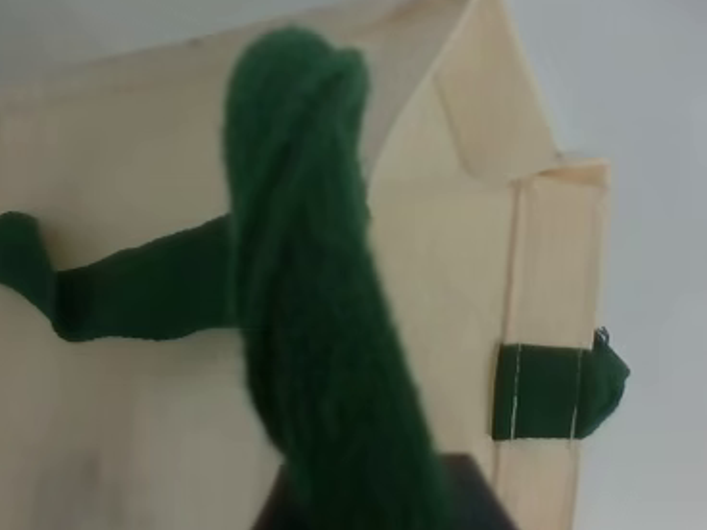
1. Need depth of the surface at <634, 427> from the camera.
0.491 meters.
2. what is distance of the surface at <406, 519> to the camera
0.097 meters.
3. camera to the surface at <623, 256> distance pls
0.505 meters.
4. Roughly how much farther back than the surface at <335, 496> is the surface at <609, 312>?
0.402 meters.
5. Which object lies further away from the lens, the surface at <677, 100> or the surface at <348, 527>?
The surface at <677, 100>.
